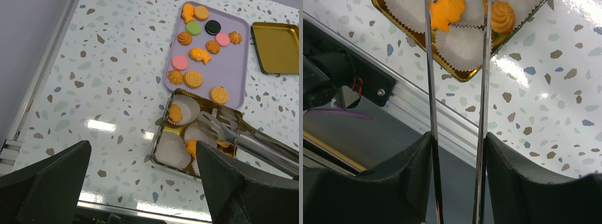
* **distance from camera to the point at x=391, y=141:** 44.9 cm
* **camera-to-point at x=457, y=110 distance:** 37.1 cm
* **depth of the point at x=512, y=55:** 29.8 cm
* **the point at x=401, y=108 vs the point at x=404, y=193 depth delta:** 32.7 cm
* **distance the point at x=404, y=193 to the point at x=512, y=55:** 27.7 cm
